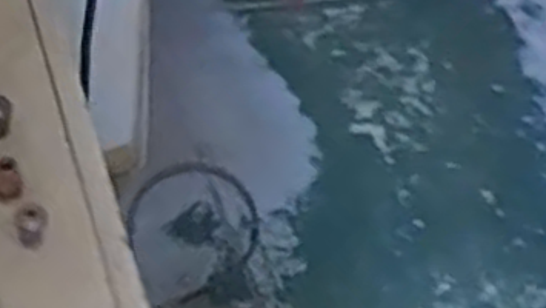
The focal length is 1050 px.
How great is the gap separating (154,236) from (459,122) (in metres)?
0.742

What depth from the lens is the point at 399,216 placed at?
199.9cm

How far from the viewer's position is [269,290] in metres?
1.837

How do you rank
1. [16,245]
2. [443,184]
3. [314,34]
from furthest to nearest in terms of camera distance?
[314,34] > [443,184] > [16,245]

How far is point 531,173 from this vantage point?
6.990ft

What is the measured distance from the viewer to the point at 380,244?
195.1 cm

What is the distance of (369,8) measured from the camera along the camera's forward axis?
8.029ft

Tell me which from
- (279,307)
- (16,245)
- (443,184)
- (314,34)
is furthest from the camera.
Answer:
(314,34)

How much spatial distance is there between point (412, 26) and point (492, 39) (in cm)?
18.1

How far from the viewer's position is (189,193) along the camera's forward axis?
6.278 ft

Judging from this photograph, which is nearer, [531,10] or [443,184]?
[443,184]

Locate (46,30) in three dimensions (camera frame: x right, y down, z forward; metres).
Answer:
(-0.178, -0.097, 0.817)

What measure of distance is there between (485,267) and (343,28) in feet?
2.229

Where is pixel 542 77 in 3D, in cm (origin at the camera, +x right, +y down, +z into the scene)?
(58.4, -16.5, 231.1)

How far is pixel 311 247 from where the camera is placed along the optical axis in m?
1.925

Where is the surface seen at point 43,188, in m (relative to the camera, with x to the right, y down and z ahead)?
(-0.155, 0.023, 0.701)

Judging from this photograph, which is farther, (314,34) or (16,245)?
(314,34)

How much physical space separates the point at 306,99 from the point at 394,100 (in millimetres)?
188

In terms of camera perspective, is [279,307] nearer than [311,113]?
Yes

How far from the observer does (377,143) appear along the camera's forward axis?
210.4 centimetres

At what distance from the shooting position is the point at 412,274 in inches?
75.63

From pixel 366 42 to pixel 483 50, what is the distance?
26.6 centimetres

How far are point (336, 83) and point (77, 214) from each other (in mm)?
1545
